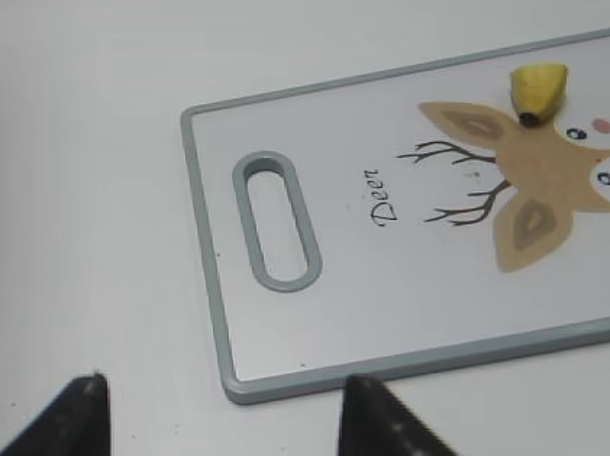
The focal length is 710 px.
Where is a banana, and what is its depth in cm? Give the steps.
Pixel: (539, 84)
Edges: (539, 64), (539, 123)
Size in pixels = 123 - 64 = 59 px
Actual size ≈ 3.6 cm
Distance from the camera = focal length * actual size / size in pixels = 710 * 3.6 / 59 = 43.3 cm
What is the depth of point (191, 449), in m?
0.34
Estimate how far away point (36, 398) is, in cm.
10.6
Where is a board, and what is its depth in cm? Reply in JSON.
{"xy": [461, 236], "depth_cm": 40.1}
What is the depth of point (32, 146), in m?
0.50
